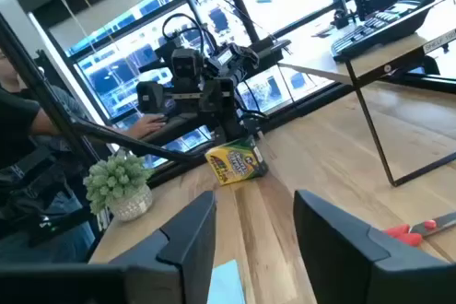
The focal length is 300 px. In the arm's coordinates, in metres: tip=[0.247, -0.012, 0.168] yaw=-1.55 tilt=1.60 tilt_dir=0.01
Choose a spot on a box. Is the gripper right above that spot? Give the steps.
Box: at (235, 158)
Going straight down, the gripper lands: below the picture
Error right in the picture ≈ -0.066 m
Error up in the picture ≈ 0.427 m
Picture right, in the arm's axes = (cos(yaw), sin(yaw)) = (cos(-1.55), sin(-1.55)) = (0.021, -1.000)
Picture up, in the arm's axes = (-sin(yaw), cos(yaw)) = (1.000, 0.021)
Move = error right × picture right + error up × picture up = -0.066 × (0.021, -1.000) + 0.427 × (1.000, 0.021) = (0.426, 0.075) m
Goal = tip + move = (0.247, -0.012) + (0.426, 0.075) = (0.673, 0.063) m
Distance to move = √(0.426² + 0.075²) = 0.433 m
Lined up (within 0.02 m)? 0.433 ≥ 0.02, so no
